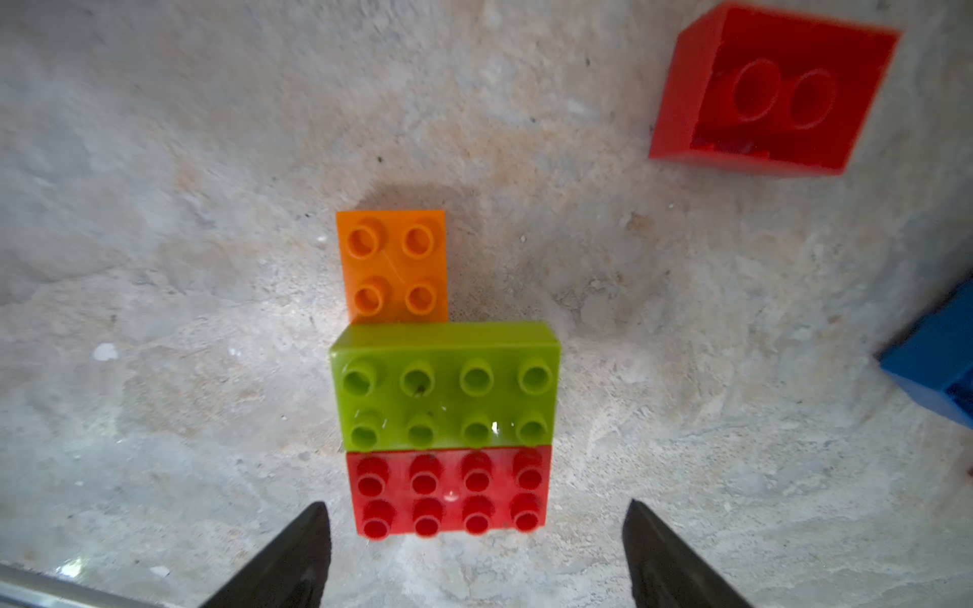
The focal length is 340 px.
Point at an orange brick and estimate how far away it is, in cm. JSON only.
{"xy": [392, 262], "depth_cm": 10.3}
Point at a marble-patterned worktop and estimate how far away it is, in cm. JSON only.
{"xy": [158, 211], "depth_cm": 11.4}
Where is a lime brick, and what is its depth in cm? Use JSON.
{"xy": [445, 389], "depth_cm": 9.8}
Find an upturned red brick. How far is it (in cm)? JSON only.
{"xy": [769, 89], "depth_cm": 9.2}
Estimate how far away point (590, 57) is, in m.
0.105
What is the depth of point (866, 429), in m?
0.155
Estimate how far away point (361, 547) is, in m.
0.166
